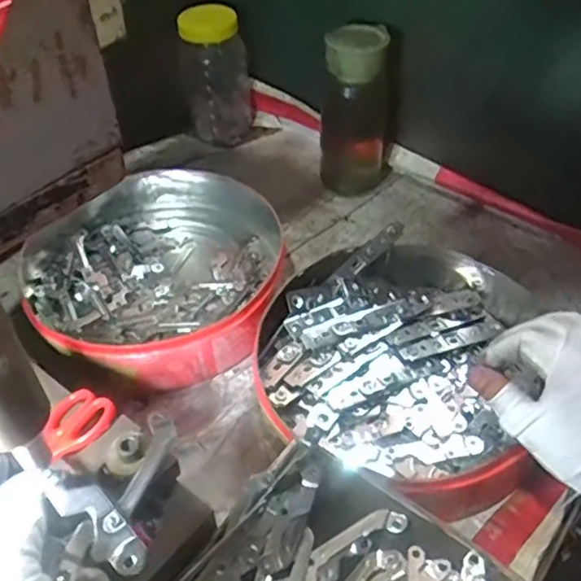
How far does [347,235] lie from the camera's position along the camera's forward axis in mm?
681

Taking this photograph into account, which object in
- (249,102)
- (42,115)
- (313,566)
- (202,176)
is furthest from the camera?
(249,102)

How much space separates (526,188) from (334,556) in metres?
0.621

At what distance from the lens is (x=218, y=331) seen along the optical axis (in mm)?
530

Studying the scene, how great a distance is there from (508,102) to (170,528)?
2.017 ft

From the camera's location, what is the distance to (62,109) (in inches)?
6.52

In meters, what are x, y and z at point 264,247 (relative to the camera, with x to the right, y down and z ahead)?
(-0.028, -0.046, 0.666)

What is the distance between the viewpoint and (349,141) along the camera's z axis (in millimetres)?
704

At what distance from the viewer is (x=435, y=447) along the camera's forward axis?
19.21 inches

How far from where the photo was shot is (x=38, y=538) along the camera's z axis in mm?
270

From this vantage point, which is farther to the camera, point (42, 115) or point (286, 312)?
point (286, 312)

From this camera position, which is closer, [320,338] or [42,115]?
[42,115]

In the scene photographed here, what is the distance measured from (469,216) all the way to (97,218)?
0.417 metres

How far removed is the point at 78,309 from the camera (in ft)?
1.986

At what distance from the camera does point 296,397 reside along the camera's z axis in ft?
1.673

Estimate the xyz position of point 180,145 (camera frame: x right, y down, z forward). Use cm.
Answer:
(-14.6, -19.2, 82.2)

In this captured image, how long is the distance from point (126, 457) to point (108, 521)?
0.231 ft

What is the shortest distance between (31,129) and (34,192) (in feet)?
0.058

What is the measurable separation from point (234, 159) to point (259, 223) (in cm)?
16.9

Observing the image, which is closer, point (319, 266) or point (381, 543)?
point (381, 543)

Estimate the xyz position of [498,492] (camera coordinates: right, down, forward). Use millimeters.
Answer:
(159, 154, 474)

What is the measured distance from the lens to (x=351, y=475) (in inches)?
15.68

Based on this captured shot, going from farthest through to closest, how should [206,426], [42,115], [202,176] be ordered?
[202,176]
[206,426]
[42,115]
